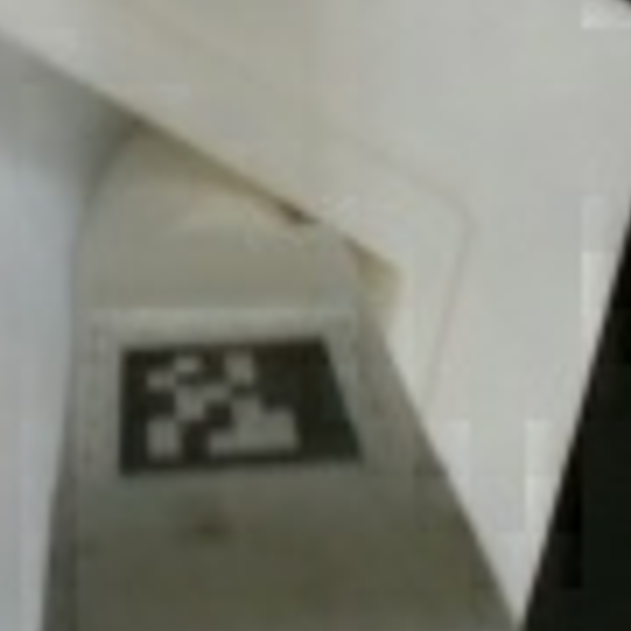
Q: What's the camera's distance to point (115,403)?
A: About 93 millimeters.
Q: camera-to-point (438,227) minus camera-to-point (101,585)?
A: It's 68 millimeters deeper.
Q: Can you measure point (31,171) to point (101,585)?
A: Looks like 87 millimeters.
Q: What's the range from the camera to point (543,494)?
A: Estimated at 155 millimeters.
